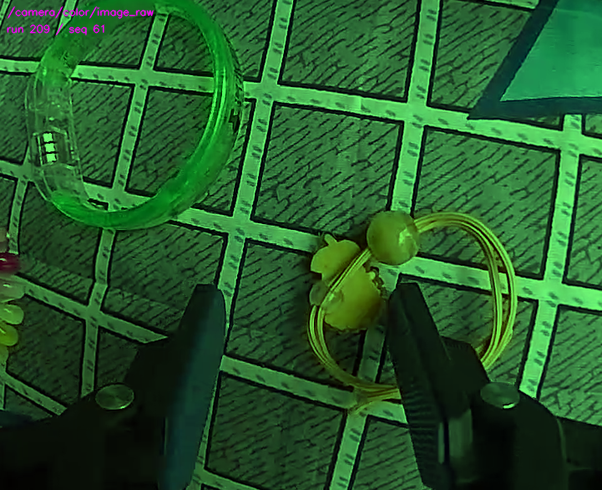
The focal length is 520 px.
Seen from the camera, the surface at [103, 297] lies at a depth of 15.6 cm.
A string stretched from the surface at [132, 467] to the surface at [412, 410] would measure 5.2 cm.
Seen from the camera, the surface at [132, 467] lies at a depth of 7.2 cm.
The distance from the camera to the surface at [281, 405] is 14.0 cm.
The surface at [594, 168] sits 11.9 cm from the camera.
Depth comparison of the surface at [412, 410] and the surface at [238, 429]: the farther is the surface at [238, 429].
